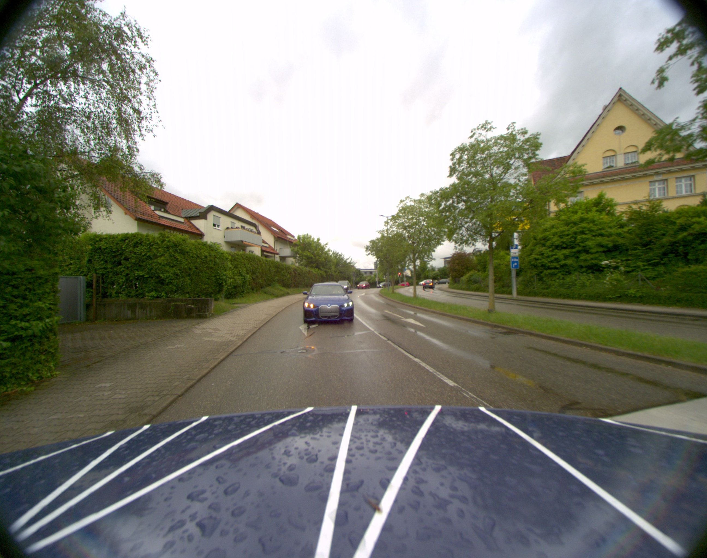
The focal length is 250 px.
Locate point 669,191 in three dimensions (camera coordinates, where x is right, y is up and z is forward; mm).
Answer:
(27695, 7959, 21839)

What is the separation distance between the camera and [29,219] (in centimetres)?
362

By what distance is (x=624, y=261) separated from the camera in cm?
1566

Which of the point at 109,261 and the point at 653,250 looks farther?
the point at 653,250

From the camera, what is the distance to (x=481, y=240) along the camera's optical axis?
828 cm

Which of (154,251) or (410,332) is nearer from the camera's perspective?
(410,332)

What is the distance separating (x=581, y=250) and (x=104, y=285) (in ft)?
90.0

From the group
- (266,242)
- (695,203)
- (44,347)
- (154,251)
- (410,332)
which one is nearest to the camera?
(44,347)

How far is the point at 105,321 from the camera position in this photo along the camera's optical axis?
390 inches

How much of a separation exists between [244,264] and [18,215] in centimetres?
1482

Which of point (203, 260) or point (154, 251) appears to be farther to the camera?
point (203, 260)

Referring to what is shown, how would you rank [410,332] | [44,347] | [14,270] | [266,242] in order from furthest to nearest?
[266,242] > [410,332] > [44,347] > [14,270]

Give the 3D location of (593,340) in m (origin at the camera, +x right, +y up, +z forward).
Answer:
(5.72, -1.41, 5.96)

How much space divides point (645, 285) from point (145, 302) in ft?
80.0

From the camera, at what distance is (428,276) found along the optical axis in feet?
253

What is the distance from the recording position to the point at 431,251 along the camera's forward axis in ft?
48.3

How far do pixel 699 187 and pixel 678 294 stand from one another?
60.9 feet

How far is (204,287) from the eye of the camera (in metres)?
11.7

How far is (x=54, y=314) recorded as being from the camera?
402cm

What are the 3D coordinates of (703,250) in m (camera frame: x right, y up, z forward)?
(16.94, 1.52, 12.07)

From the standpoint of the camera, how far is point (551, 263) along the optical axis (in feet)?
58.5

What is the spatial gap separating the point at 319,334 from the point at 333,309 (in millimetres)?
1067

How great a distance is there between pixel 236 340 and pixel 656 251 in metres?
21.4
